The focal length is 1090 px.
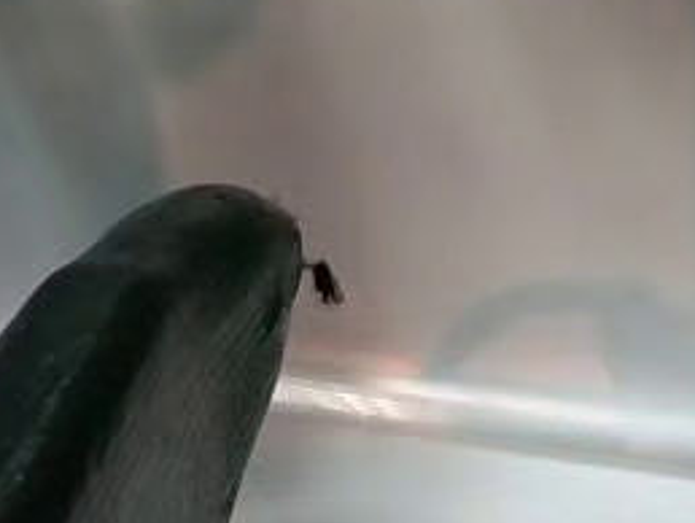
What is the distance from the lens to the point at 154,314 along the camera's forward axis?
3.03 inches

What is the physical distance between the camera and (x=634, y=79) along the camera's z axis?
153 mm

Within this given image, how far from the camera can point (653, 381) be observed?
0.575 feet

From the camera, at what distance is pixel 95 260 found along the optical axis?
8.0 centimetres

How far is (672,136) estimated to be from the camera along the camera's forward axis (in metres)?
0.155

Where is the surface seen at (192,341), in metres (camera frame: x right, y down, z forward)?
(-0.011, 0.005, 0.081)

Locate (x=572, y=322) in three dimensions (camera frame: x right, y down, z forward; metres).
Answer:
(0.036, 0.010, 0.176)

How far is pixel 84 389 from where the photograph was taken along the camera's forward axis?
70 mm

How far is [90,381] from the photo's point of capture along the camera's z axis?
7.0cm

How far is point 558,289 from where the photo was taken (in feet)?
0.570

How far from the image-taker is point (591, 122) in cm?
15.9

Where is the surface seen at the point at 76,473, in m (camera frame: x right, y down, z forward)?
(-0.015, 0.012, 0.066)
